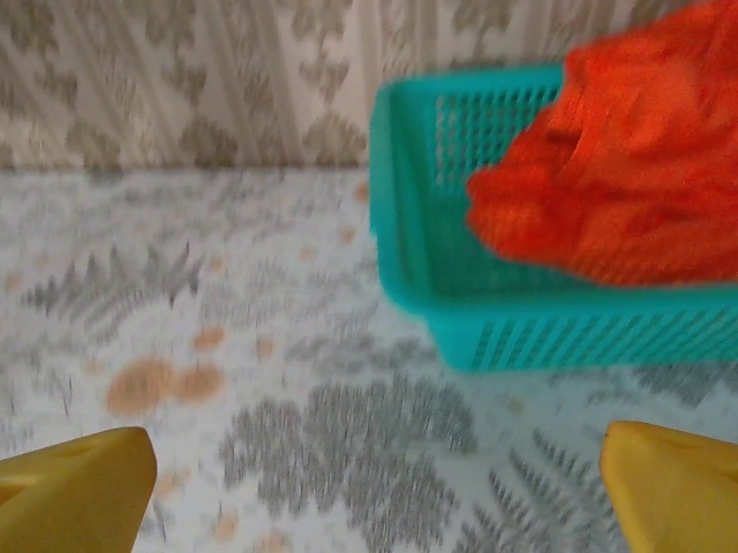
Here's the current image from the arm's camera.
Input: Work out whether the wrinkly orange-red t-shirt located at <611, 173> or the teal lattice basket located at <554, 328> is the more distant one.
Output: the wrinkly orange-red t-shirt
Input: Work out whether the surface at <384, 498> or the surface at <318, 240> is the more distant one.
Output: the surface at <318, 240>
Input: Work out whether the surface at <637, 391> or the surface at <662, 152> is the more distant one.
Output: the surface at <662, 152>
Input: Work out whether the surface at <474, 258> or the surface at <675, 441> is the more distant one.
Output: the surface at <474, 258>
